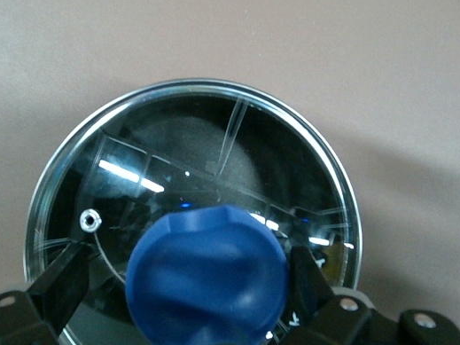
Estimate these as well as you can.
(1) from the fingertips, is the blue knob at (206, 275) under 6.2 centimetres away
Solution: Yes.
